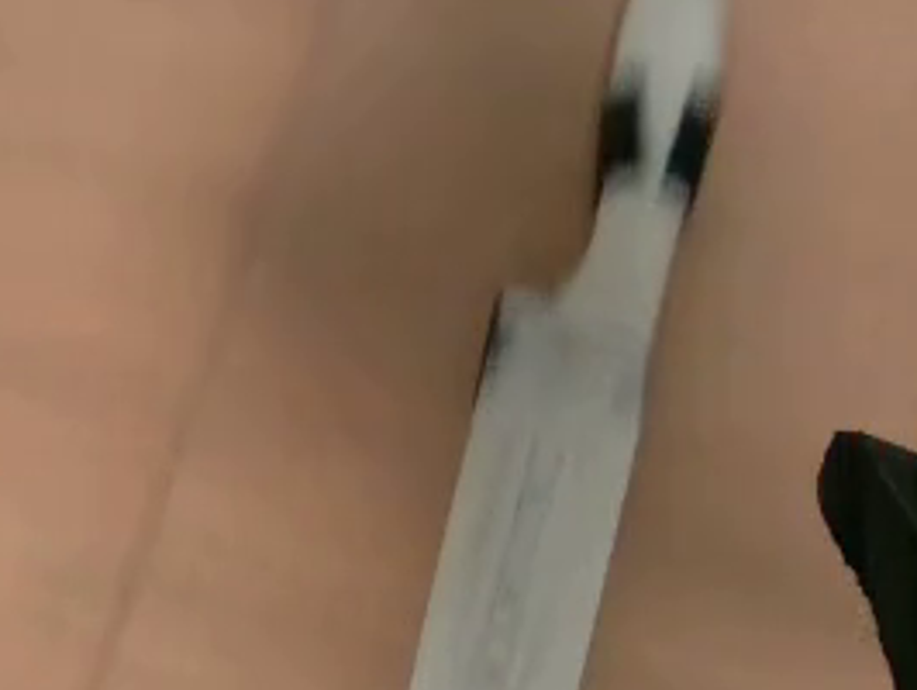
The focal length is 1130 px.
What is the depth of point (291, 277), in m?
0.328
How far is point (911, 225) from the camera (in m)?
0.318
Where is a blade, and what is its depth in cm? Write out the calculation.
Location: (553, 439)
Edge pixels: (475, 406), (636, 445)
Size in pixels = sqrt((636 - 475)^2 + (445 - 406)^2) = 166 px
True size: about 4.4 cm
Depth = focal length * true size / size in pixels = 1130 * 4.4 / 166 = 30.0 cm
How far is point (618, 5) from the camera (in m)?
0.342
